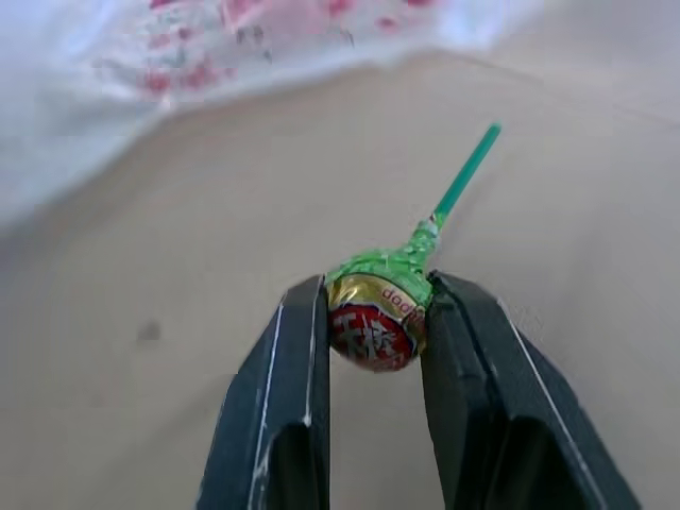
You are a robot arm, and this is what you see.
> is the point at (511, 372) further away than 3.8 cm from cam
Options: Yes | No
Yes
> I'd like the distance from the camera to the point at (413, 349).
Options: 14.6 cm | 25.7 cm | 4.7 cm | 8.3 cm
8.3 cm
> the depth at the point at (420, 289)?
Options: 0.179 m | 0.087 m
0.087 m
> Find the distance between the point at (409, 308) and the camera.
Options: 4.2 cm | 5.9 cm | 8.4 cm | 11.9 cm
8.4 cm
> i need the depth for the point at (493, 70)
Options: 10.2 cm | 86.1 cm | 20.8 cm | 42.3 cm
20.8 cm
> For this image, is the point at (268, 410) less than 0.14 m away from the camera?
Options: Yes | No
Yes
